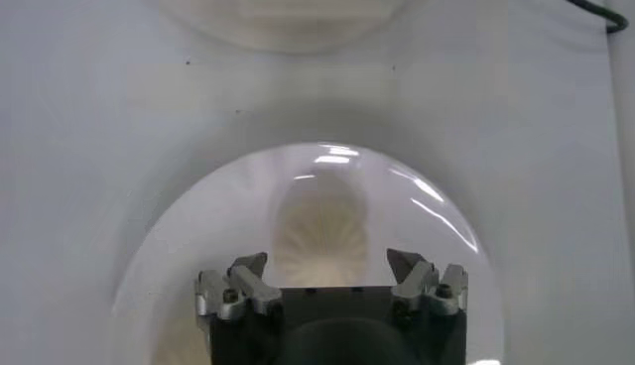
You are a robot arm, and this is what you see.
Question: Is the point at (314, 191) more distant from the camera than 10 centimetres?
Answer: Yes

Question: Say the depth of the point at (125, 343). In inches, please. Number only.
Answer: 9.5

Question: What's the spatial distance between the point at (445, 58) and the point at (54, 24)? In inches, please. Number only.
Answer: 13.9

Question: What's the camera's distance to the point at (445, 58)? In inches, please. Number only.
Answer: 12.7

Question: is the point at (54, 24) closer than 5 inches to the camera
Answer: No

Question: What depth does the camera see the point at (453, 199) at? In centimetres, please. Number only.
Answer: 31.2

